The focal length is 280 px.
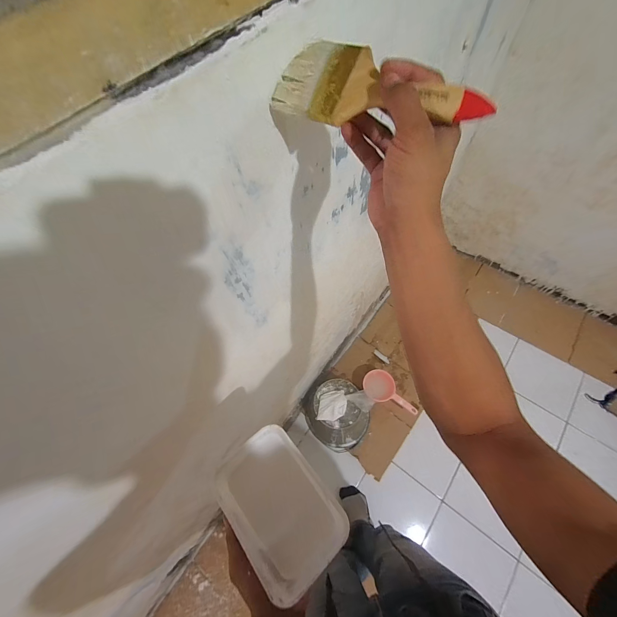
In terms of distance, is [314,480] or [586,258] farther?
[586,258]

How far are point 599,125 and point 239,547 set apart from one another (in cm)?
147.7

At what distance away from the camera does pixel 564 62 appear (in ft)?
2.801

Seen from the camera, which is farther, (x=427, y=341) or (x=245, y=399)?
(x=245, y=399)

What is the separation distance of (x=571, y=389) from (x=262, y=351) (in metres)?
1.565

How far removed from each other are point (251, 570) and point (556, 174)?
1.554m

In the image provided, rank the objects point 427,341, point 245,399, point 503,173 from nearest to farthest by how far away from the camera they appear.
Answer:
point 427,341, point 245,399, point 503,173

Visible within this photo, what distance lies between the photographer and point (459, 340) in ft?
0.861

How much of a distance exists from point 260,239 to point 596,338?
1800 mm

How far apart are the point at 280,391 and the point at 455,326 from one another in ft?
2.325

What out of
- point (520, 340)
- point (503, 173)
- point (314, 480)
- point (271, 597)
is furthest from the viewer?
point (520, 340)

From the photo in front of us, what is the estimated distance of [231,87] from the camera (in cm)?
23.6

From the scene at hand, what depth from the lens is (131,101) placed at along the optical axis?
18.8cm

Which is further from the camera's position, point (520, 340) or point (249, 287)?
point (520, 340)

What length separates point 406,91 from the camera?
20.6cm

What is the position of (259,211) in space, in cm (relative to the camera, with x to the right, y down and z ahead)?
(-6.2, -12.4, 35.3)

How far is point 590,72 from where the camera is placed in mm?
821

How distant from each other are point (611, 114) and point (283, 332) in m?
1.225

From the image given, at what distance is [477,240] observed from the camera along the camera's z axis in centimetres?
149.3

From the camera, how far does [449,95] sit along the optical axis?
21.2 centimetres

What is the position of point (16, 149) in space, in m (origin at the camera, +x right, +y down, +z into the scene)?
(-0.165, -0.090, 0.156)

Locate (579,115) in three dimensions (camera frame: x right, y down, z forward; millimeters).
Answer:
(898, -641, 917)

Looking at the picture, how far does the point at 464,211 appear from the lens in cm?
142.9
